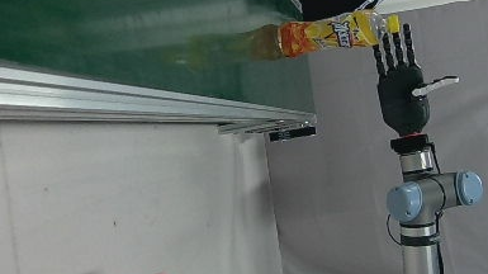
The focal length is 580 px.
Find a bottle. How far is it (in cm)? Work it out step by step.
Location: (322, 33)
Endpoints: (336, 16), (340, 48)
Apparent size = sqrt((340 - 336)^2 + (48 - 16)^2) = 32 px
Actual size ≈ 6.3 cm
Depth = focal length * actual size / apparent size = 580 * 6.3 / 32 = 114.2 cm
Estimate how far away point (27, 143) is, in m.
0.61
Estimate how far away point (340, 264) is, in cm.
171.1
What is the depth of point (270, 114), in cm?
90.8
